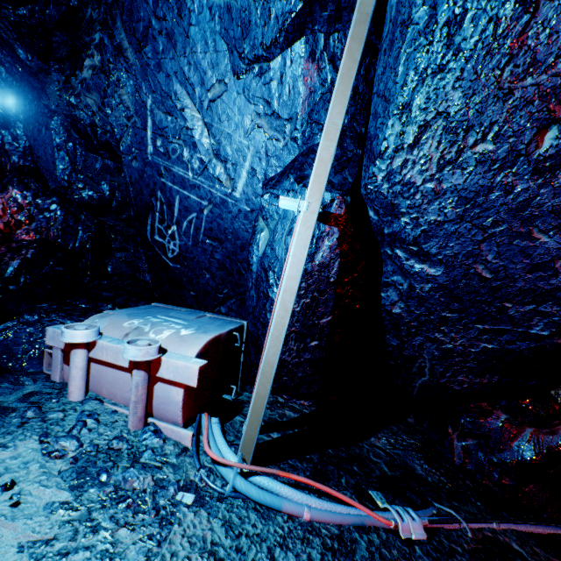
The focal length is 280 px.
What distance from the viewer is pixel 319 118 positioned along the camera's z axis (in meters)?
2.46

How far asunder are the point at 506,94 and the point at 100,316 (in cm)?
346

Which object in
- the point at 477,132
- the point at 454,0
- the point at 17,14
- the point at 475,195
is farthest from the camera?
the point at 17,14

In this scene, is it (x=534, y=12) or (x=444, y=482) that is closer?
(x=534, y=12)

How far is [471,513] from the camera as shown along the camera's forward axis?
224cm

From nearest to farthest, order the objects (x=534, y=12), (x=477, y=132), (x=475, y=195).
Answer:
(x=534, y=12) → (x=477, y=132) → (x=475, y=195)

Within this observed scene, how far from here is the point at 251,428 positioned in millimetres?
2021

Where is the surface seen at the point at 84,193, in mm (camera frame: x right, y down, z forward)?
(-3544, -1578, 5074)

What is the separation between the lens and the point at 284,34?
211 centimetres

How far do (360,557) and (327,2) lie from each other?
3.51 m

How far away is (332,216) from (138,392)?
2.11 metres

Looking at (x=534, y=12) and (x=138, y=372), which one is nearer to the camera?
(x=534, y=12)

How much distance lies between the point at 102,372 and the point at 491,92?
3.25m

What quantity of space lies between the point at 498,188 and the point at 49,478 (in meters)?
2.97

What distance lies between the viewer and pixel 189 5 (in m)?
2.35

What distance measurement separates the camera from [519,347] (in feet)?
6.64

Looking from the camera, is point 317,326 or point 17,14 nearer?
point 317,326

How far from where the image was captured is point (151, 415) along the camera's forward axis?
2359 mm

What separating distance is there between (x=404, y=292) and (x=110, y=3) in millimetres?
3896

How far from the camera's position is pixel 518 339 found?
6.56 ft

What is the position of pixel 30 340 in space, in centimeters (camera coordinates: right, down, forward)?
(-271, 65, 303)

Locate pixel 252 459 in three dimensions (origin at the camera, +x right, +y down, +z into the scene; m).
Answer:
(-0.21, 1.39, 2.18)

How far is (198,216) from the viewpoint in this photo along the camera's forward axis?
11.2 ft
